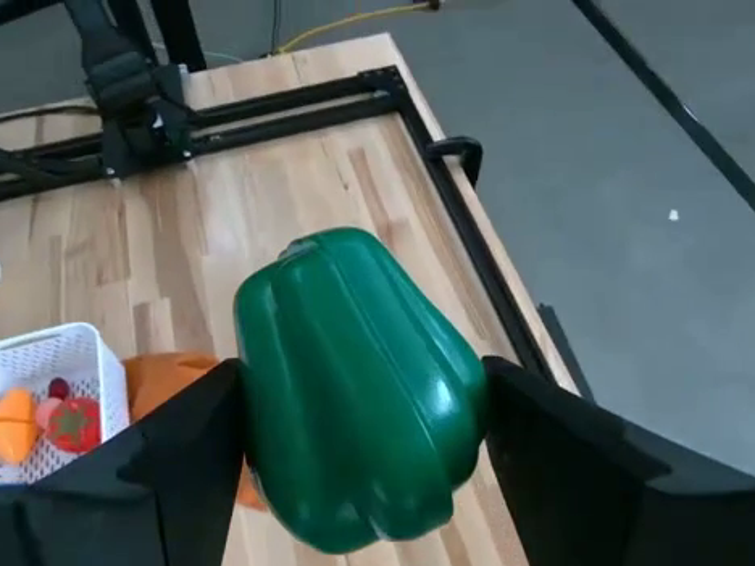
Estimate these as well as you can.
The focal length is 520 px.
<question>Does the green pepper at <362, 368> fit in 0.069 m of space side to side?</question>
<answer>yes</answer>
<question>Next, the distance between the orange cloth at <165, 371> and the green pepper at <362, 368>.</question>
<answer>0.490 m</answer>
